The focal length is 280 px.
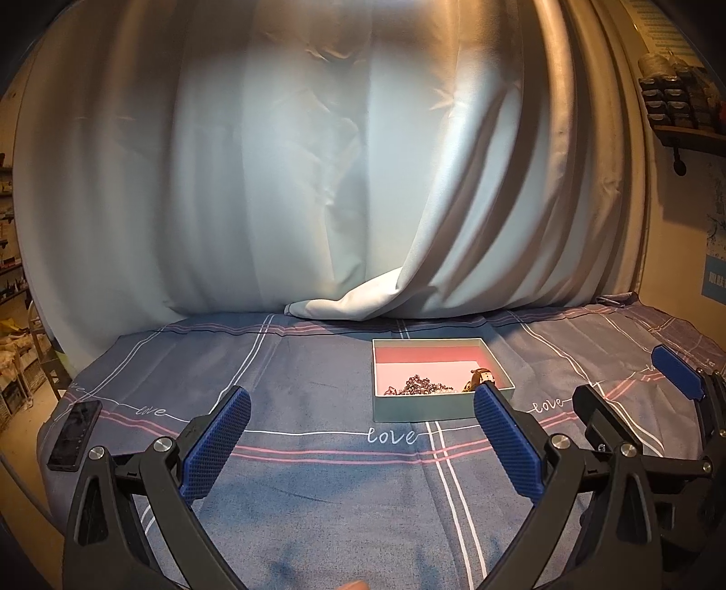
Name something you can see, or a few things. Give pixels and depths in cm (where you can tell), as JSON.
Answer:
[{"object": "dark beaded chain", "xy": [418, 385]}, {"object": "small watch", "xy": [482, 377]}, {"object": "pale curtain", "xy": [344, 181], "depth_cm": 51.3}]

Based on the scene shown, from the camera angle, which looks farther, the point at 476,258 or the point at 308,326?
the point at 308,326

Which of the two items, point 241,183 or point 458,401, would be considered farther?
point 241,183

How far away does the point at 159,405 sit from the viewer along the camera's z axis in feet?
1.117

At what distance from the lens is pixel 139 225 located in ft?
1.493

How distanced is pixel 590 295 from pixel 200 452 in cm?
103.0

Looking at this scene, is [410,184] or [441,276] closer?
[410,184]

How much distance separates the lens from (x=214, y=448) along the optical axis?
0.075 m

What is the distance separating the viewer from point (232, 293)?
0.625 m

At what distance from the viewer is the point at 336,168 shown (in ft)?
1.666

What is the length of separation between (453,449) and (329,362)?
10.61 inches

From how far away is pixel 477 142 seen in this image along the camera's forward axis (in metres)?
0.360

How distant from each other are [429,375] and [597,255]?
2.275 ft

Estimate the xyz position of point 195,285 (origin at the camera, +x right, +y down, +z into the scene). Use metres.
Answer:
(-0.407, -0.050, 0.592)

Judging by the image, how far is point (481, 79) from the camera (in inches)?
11.86

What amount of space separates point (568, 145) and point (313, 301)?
0.683m

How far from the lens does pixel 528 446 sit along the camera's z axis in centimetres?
6.5

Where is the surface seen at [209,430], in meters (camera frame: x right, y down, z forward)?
(-0.050, 0.041, 0.075)
